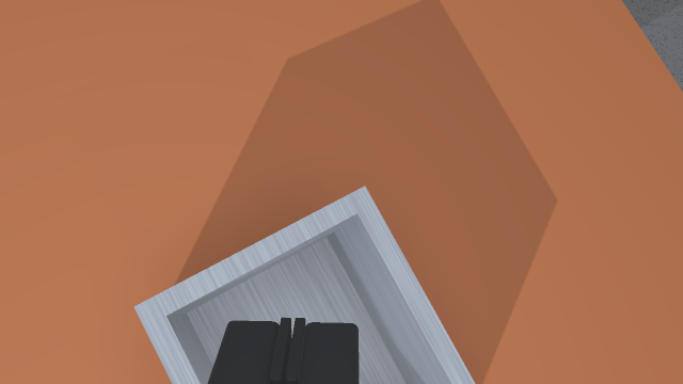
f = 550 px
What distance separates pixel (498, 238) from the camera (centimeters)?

27

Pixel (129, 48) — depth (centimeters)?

26

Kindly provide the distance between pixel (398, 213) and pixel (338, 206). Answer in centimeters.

8

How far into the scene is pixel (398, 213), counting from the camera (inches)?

10

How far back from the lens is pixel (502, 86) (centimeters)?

29

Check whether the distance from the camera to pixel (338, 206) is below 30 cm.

yep

